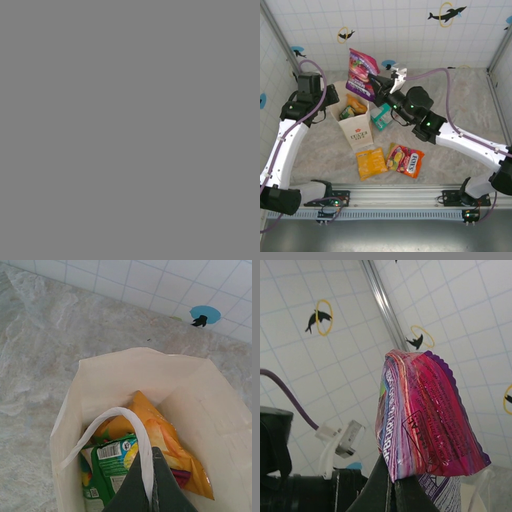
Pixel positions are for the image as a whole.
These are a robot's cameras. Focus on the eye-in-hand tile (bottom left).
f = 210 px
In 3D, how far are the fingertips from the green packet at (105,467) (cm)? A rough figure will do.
19

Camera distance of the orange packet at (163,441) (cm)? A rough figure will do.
24

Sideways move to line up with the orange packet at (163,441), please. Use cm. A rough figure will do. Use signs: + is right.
+2

